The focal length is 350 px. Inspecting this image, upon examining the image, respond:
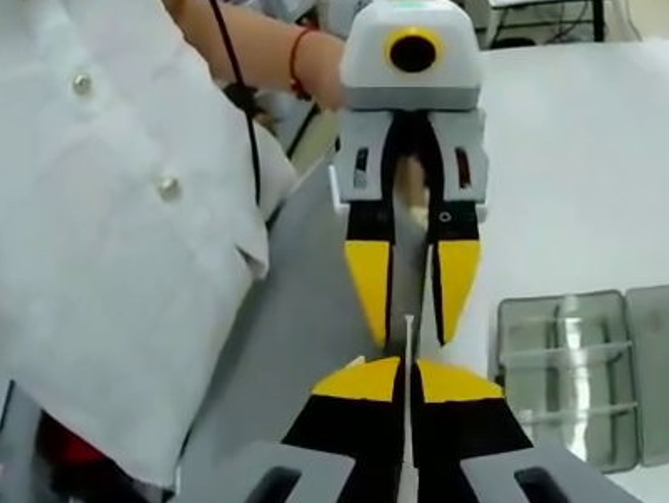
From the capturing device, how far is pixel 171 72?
0.202 meters

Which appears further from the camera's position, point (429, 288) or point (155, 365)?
point (429, 288)

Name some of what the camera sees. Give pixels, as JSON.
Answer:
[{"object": "open plastic box", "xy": [506, 371]}]

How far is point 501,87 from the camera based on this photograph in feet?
1.758

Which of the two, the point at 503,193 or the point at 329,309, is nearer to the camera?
the point at 329,309

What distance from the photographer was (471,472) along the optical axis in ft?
0.176

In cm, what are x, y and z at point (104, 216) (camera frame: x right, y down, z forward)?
(-12.8, -1.3, 16.3)

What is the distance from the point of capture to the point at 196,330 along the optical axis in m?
0.212

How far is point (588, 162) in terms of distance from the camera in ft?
1.208

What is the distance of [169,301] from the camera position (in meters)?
0.195

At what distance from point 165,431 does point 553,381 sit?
1.017 ft

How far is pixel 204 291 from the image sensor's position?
0.216 m

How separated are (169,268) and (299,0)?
256.6 cm

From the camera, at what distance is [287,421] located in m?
0.263

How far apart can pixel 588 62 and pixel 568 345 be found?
0.578 m

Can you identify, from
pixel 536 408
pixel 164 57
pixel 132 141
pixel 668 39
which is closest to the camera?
pixel 132 141

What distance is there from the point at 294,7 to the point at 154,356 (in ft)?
8.130

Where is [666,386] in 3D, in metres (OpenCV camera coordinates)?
(0.263, 0.131, 0.181)
